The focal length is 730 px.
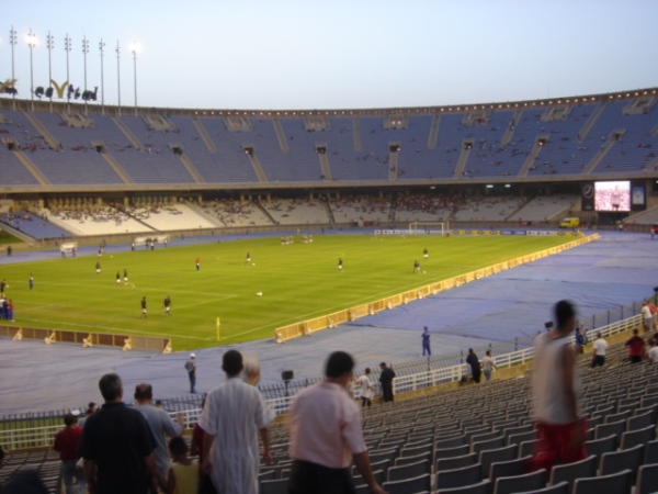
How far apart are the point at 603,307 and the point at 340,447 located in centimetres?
3779

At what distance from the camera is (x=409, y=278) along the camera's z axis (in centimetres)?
5303

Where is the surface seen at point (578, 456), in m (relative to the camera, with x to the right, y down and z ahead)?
(2.41, 2.02, 7.02)

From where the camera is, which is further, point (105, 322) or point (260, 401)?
point (105, 322)

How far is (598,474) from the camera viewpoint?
642 cm

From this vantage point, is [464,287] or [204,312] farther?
[464,287]

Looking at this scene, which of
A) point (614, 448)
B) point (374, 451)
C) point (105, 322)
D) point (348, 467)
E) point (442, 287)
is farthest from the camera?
point (442, 287)

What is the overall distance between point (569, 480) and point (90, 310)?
39526mm

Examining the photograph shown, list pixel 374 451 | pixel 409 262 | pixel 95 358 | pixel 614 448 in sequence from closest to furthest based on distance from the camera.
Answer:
pixel 614 448 → pixel 374 451 → pixel 95 358 → pixel 409 262

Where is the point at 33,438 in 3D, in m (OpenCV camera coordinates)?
(-7.97, 5.16, 19.58)

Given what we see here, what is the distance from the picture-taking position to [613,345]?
2739 centimetres

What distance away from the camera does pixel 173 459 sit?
22.5 ft

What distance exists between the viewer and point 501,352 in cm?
3055

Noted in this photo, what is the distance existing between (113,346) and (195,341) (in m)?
3.66

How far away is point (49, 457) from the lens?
1577 centimetres

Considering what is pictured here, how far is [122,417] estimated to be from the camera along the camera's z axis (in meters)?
6.31

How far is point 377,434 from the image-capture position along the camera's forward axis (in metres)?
12.4

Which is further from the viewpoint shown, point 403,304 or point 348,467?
point 403,304

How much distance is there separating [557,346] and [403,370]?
2057 centimetres

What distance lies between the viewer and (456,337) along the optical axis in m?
33.8

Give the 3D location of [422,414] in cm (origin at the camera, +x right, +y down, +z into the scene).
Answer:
(202, 360, 1562)

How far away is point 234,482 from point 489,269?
5031cm

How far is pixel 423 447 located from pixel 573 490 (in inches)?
155
